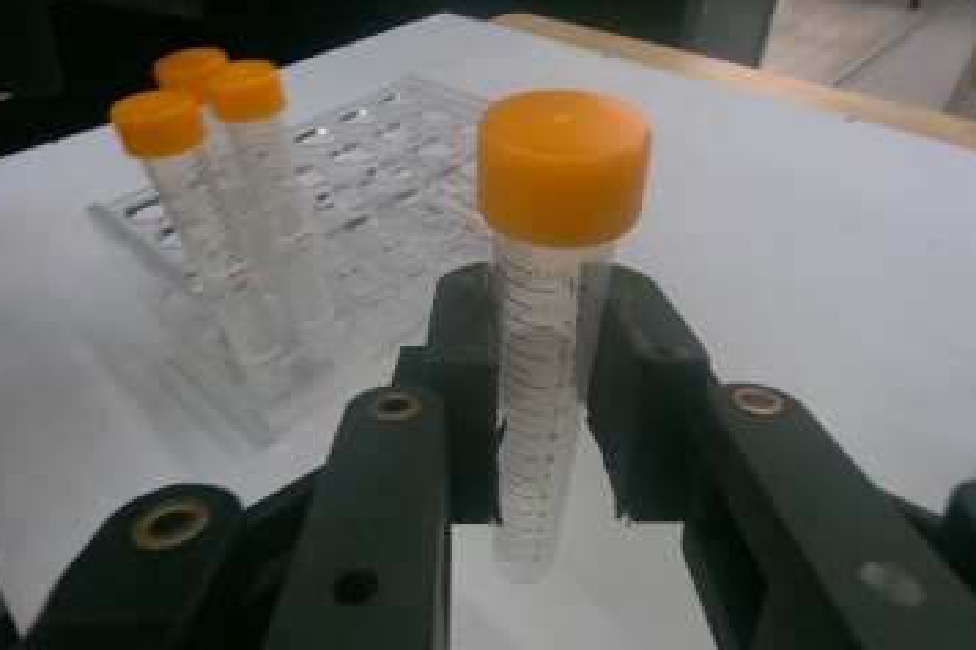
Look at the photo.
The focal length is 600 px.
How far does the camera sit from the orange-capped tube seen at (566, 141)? 6.0 centimeters
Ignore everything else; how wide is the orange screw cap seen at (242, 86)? 1.9 centimeters
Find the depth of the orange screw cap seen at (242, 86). 16.3 centimeters
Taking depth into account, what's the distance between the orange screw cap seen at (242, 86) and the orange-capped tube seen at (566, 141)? 13.7 centimeters
